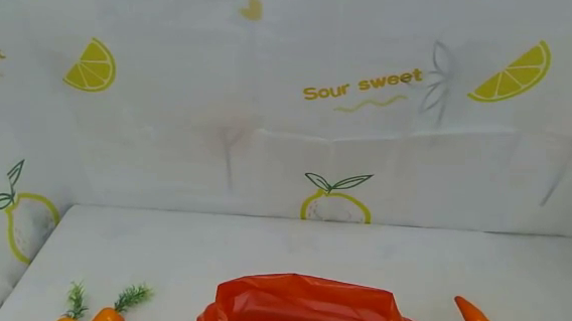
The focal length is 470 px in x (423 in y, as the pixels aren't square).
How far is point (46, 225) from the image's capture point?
35.78 inches

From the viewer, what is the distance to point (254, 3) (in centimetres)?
58.8

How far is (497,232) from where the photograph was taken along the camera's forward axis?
35.30 inches

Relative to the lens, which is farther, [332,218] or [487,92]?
[332,218]

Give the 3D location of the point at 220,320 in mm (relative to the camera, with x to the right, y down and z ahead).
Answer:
(-85, 229, 644)

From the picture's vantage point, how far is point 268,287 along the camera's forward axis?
26.33 inches

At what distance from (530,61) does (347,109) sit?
0.861 feet

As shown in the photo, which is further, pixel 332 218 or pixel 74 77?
pixel 332 218

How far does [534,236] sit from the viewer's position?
0.90 metres

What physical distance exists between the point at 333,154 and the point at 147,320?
39.8cm

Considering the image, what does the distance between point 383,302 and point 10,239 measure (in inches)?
23.95

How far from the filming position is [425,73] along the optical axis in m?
0.65

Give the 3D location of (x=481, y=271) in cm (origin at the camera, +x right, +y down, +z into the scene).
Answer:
(32.1, 20.1, 81.5)

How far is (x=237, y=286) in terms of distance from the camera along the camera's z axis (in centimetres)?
66.5

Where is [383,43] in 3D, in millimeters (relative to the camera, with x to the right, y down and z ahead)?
(130, -172, 613)

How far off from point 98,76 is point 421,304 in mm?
617

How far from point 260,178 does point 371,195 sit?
198mm

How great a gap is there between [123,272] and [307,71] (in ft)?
1.58

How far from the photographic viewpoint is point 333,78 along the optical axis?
0.66 meters

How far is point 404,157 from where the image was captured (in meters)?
0.77
